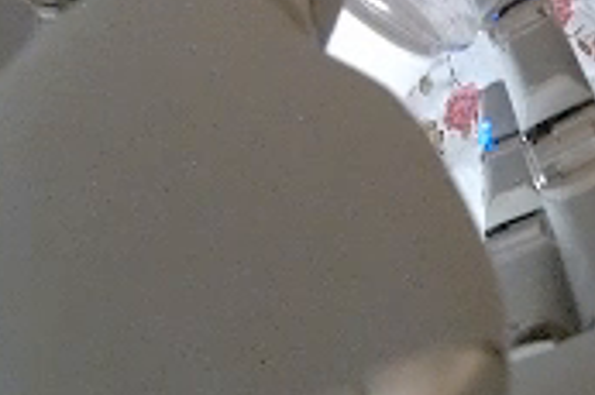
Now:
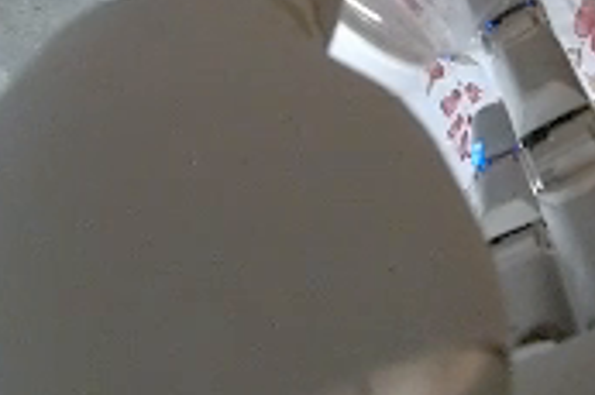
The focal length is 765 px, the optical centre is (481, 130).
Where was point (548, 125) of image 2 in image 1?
on the gripper
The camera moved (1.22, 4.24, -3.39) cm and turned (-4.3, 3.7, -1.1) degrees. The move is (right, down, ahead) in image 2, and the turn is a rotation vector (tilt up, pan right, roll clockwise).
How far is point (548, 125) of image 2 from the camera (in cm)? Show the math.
Match in image 1: it moves with the camera, so can't triangulate
Estimated depth: about 13.8 cm
